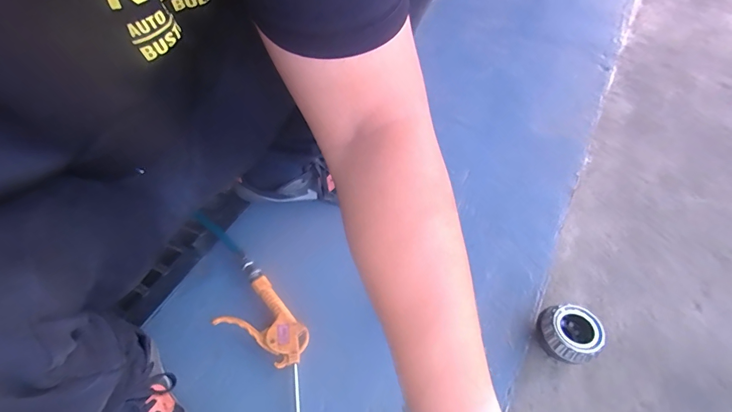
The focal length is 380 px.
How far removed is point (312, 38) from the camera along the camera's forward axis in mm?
238

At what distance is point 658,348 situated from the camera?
522 mm

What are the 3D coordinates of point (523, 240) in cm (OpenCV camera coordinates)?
(25.6, 5.6, 62.1)

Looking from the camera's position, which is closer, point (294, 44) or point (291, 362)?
point (294, 44)

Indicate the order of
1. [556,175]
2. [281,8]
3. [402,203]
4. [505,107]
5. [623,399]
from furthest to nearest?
1. [505,107]
2. [556,175]
3. [623,399]
4. [402,203]
5. [281,8]

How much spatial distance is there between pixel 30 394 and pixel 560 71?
1.003 meters

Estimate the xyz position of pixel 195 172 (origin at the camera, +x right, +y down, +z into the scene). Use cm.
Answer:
(-18.3, -3.6, 41.0)

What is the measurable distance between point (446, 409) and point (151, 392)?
1.185 ft

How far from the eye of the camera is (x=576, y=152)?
28.77 inches

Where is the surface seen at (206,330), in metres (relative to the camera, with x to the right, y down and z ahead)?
(-0.224, 0.175, 0.538)

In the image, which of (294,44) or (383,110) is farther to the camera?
(383,110)

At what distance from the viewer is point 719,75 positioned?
2.822ft

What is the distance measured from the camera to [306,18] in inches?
9.20

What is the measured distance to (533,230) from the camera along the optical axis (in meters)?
0.633

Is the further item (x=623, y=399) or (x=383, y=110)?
(x=623, y=399)

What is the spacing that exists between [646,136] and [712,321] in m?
0.371

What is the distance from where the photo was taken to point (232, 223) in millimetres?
647

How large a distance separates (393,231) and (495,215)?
1.433ft

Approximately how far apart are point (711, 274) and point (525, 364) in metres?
0.331

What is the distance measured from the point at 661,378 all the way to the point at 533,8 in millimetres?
956

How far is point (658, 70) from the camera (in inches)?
34.09

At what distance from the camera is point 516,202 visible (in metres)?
0.669

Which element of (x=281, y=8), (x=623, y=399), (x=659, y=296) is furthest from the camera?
(x=659, y=296)
